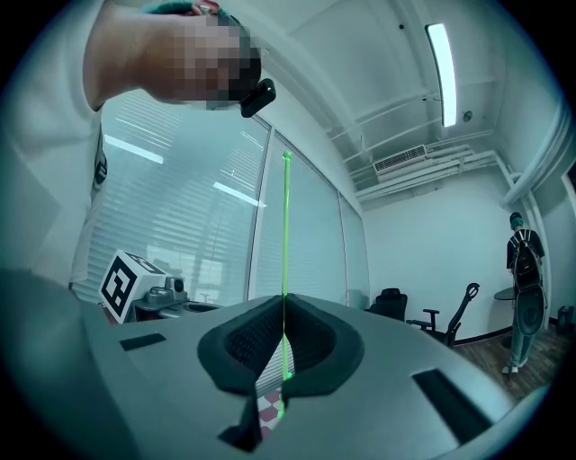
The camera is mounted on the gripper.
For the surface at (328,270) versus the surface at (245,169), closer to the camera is the surface at (245,169).
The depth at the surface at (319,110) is 5.5 feet.
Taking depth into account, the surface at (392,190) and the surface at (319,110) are 6.0 feet apart.
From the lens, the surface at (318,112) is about 5.6 feet away.
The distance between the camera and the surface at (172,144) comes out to 1.4 feet.
